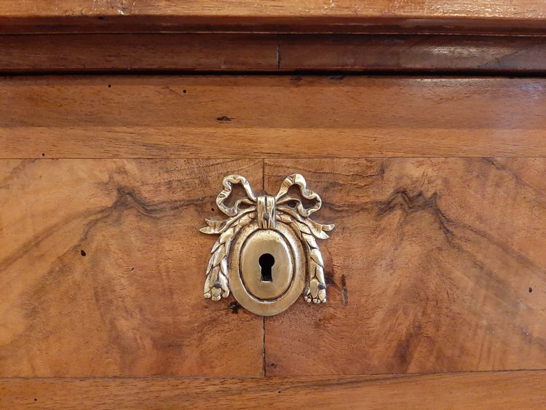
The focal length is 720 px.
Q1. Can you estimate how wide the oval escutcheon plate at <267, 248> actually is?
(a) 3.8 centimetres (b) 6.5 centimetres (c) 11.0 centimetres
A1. b

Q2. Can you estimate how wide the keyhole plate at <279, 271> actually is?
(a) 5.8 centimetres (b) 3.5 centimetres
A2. b

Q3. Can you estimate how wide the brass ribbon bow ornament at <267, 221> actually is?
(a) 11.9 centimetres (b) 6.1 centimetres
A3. b

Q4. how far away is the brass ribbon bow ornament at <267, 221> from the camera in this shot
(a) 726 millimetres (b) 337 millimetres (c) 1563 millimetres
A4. b

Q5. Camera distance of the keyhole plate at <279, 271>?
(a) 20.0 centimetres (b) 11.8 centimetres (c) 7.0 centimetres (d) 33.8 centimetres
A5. d

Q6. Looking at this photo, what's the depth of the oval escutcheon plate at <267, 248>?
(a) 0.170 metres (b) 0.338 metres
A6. b

